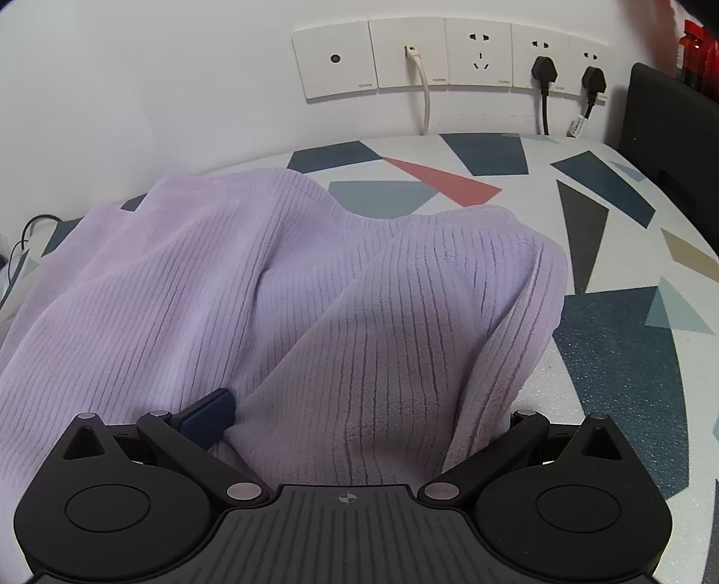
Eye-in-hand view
Estimate the real-world distance between the point at [105, 167] and the point at [400, 334]. (in cm) Answer in a sentence.
distance from the point at [105, 167] to the point at [400, 334] is roughly 50.0 cm
Estimate the real-world distance between the point at [390, 335] and the point at [581, 435]. (in cm) Answer in a sentence.
distance from the point at [390, 335] to the point at [581, 435] is roughly 6.2 cm
Estimate the real-world distance between the point at [310, 79] and the point at [145, 472]. (in cm) Answer in a sentence.
distance from the point at [310, 79] to the point at [145, 472] is roughly 39.8 cm
Which is farther away in this picture, the point at [352, 62] or the point at [400, 334]? Answer in a sentence.
Checking the point at [352, 62] against the point at [400, 334], the farther from the camera turns out to be the point at [352, 62].
Give the depth of the point at [105, 167] relative to the camera. (in cm) Answer in a sentence.
The point at [105, 167] sits 36.4 cm from the camera.
What's the camera's distance to the point at [390, 335] (cm)? Answer in a sentence.
Seen from the camera, the point at [390, 335] lies at a depth of 9.6 cm.
What's the depth to the point at [145, 472] (cm)? Answer in a sentence.
The range from the camera to the point at [145, 472] is 5.6 cm.
